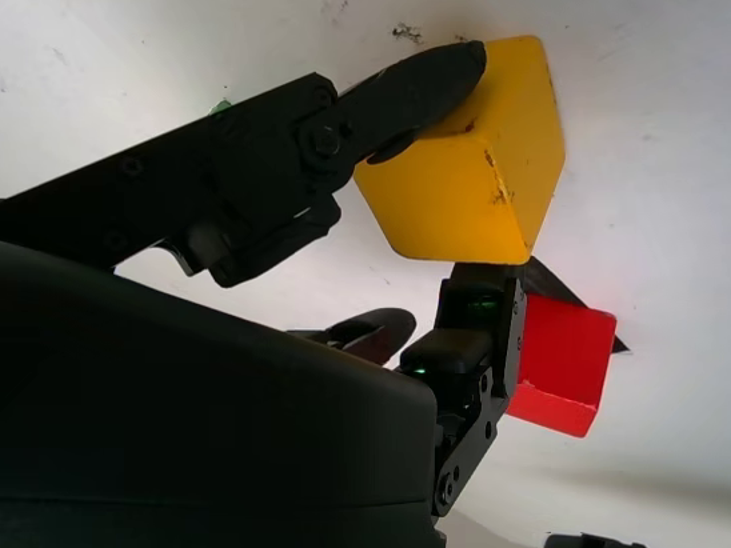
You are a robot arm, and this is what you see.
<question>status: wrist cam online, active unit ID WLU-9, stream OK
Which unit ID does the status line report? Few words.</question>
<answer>Unit ID WLU-9</answer>
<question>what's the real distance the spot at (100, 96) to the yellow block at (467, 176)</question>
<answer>about 238 millimeters</answer>
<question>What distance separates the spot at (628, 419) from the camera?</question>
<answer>about 333 millimeters</answer>
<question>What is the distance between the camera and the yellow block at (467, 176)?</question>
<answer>about 125 millimeters</answer>
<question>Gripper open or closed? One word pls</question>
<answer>Open</answer>
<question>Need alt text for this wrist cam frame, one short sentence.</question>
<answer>A black robotic gripper works over coloured blocks on a scuffed white surface.</answer>
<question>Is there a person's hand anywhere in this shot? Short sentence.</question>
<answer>No, there's no person's hand in view.</answer>
